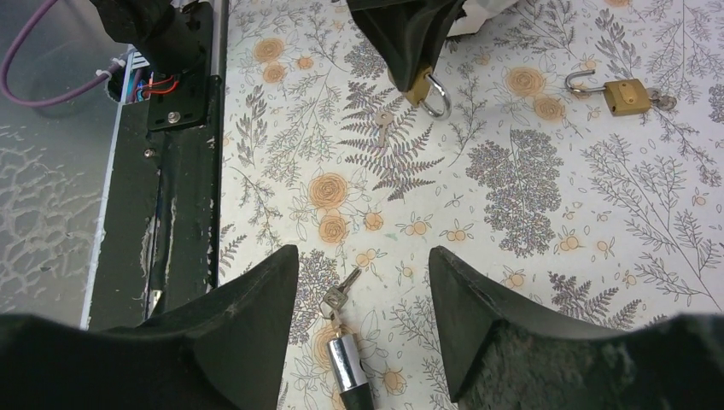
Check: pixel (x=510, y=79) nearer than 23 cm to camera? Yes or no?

No

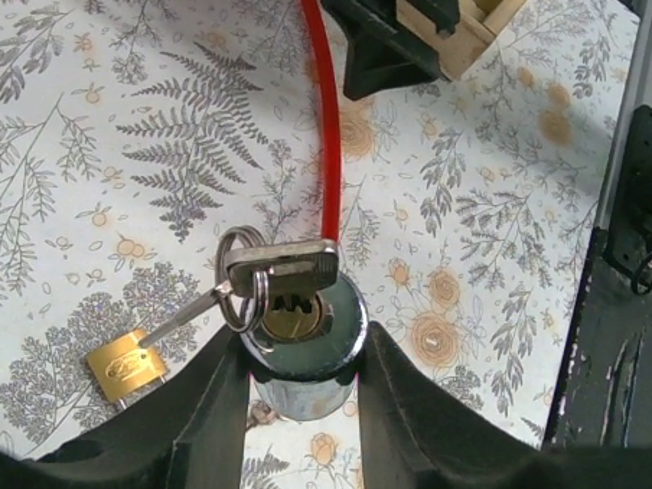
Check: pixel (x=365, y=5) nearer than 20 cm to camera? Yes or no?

No

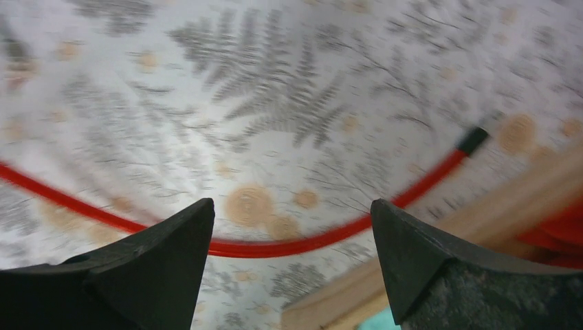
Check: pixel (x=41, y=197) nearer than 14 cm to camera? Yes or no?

No

